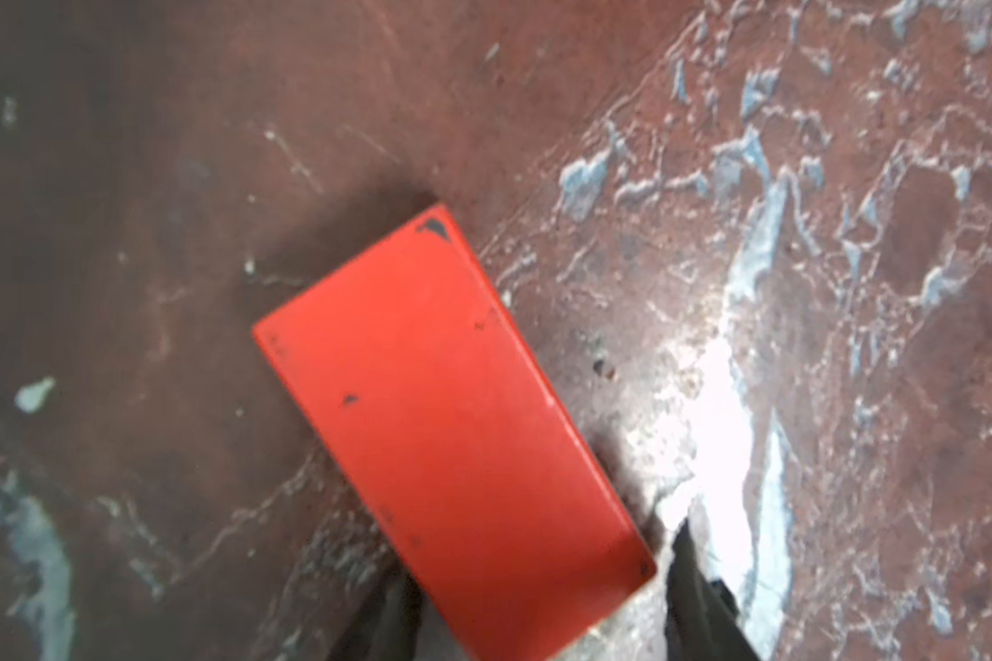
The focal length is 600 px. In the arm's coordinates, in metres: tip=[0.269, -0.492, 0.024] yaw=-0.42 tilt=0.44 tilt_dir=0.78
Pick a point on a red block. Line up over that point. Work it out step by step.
Red block: at (451, 427)
Where the gripper would land: (539, 585)
Gap right in the image ~ -0.014 m
Gap up in the image ~ 0.028 m
Image right, in the arm's axes = (cos(yaw), sin(yaw)) = (cos(-0.42), sin(-0.42)) = (0.913, -0.408)
Image up, in the arm's axes = (-sin(yaw), cos(yaw)) = (0.408, 0.913)
Move = gap right * image right + gap up * image up = -0.014 * (0.913, -0.408) + 0.028 * (0.408, 0.913) = (-0.001, 0.031) m
New position = tip + move = (0.269, -0.492) + (-0.001, 0.031) = (0.268, -0.461) m
Length of the move = sqrt((-0.001)**2 + 0.031**2) = 0.031 m
Lined up already (within 0.02 m)? 0.031 >= 0.02, so no
